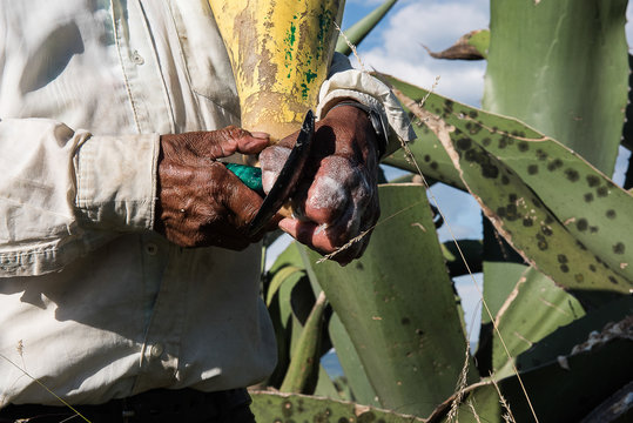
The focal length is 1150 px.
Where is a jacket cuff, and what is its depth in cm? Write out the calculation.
Position in the image: (118, 181)
Edges: (110, 229), (123, 136)
Size in the image = sqrt((123 - 110)**2 + (229 - 136)**2) = 94 px
True size ~ 9.9 cm
Distance from the camera = focal length * true size / size in the image = 1150 * 9.9 / 94 = 121.1 cm
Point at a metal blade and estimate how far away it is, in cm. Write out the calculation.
Position in the image: (285, 176)
Edges: (253, 235), (314, 115)
Size in the image = sqrt((314 - 253)**2 + (235 - 115)**2) = 135 px
True size ~ 13.5 cm
Distance from the camera = focal length * true size / size in the image = 1150 * 13.5 / 135 = 115.0 cm
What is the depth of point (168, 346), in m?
1.359
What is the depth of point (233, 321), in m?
1.440
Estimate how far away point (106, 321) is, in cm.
132.4
